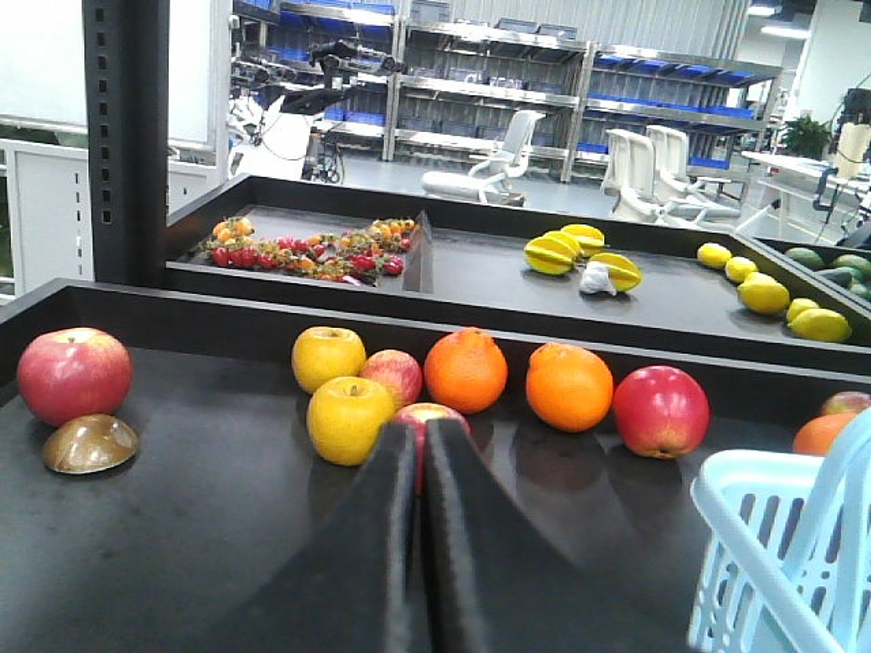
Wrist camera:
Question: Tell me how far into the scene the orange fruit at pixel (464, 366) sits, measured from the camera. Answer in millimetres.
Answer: ~711 mm

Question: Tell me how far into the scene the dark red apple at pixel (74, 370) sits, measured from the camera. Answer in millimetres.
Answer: ~590 mm

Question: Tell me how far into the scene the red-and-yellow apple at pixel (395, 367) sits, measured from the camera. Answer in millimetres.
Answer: ~699 mm

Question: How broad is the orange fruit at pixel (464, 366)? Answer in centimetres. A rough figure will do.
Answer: ~9 cm

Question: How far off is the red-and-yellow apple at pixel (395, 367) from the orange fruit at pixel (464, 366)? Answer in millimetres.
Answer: ~74 mm

